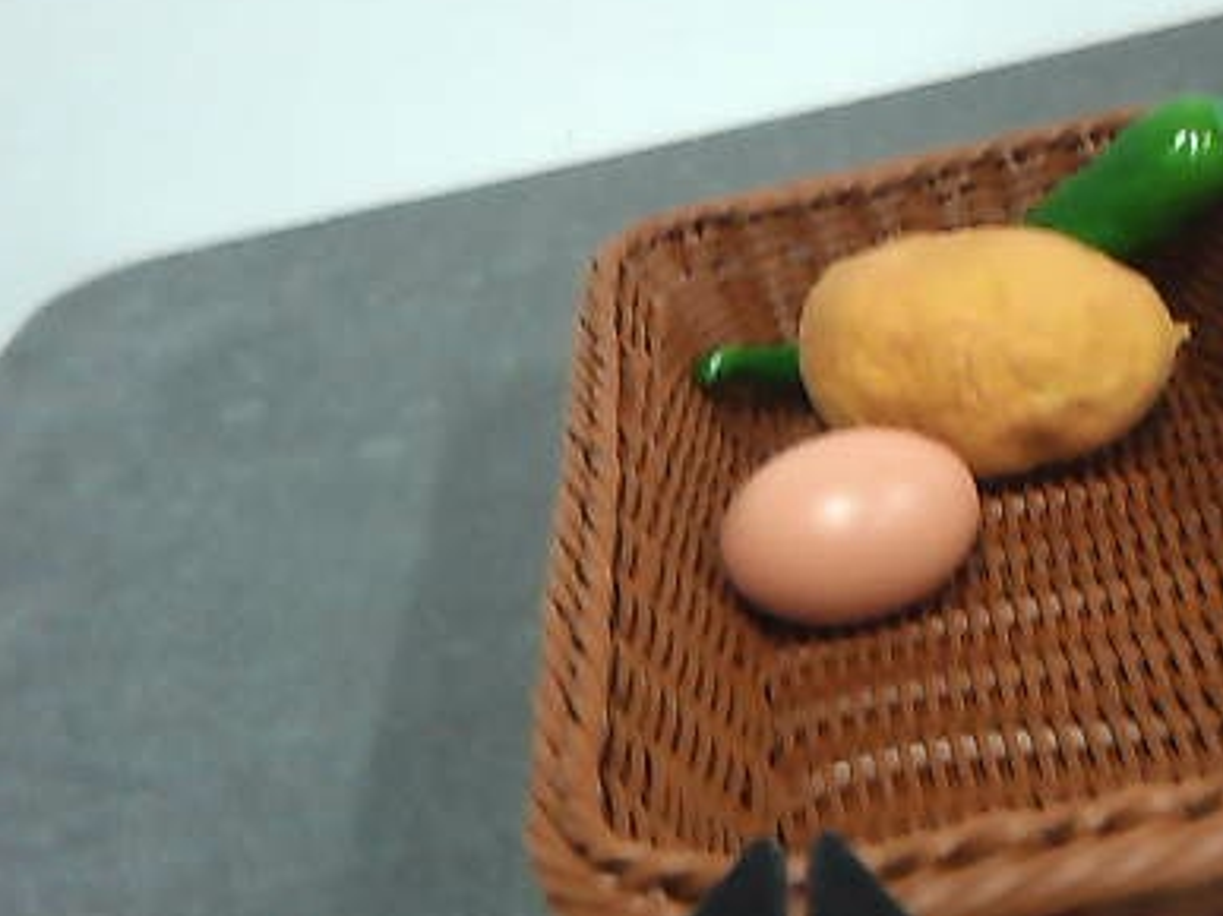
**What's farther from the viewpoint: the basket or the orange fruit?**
the orange fruit

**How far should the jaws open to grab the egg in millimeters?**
~59mm

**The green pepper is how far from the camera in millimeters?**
~380mm

